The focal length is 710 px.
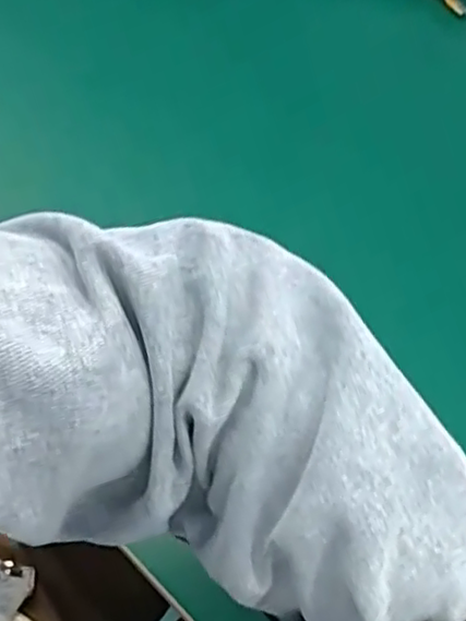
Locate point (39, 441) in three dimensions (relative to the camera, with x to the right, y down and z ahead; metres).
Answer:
(-0.051, 0.035, 0.189)

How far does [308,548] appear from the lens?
20.7cm

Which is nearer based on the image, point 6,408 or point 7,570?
point 6,408

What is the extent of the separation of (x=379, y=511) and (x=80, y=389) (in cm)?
9.1

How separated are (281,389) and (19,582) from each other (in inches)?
14.11

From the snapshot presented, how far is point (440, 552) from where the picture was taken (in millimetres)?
201

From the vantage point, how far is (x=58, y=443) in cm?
19.1

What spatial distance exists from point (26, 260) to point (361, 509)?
0.121 m

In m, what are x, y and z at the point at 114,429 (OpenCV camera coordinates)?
(-0.034, 0.035, 0.202)

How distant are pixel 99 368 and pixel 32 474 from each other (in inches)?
1.34

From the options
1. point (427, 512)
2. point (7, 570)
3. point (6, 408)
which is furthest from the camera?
point (7, 570)

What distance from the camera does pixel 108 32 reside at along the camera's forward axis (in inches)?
40.63

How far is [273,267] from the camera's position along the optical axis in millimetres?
245

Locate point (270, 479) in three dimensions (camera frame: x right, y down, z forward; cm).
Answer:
(1.2, 5.3, 21.6)

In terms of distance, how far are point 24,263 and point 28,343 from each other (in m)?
0.032

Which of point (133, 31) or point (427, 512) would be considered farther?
point (133, 31)

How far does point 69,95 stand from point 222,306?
1.046 meters

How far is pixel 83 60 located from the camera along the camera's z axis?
3.617ft

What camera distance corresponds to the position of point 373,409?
0.697ft

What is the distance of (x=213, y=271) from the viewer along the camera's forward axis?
0.757 feet

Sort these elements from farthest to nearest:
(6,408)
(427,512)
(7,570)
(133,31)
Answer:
(133,31) → (7,570) → (427,512) → (6,408)

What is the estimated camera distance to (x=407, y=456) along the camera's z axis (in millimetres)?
208

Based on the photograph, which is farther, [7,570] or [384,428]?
[7,570]
